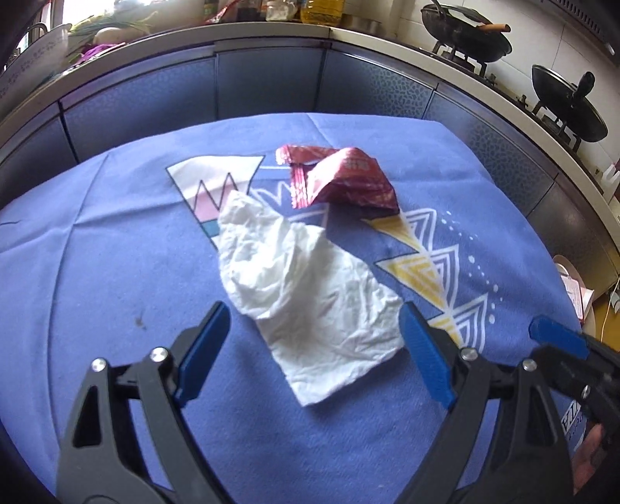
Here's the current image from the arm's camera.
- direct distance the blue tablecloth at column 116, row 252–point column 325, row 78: 0.792 meters
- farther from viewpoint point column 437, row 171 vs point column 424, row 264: Point column 437, row 171
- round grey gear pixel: No round grey gear in this image
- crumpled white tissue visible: Yes
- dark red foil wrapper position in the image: column 348, row 182
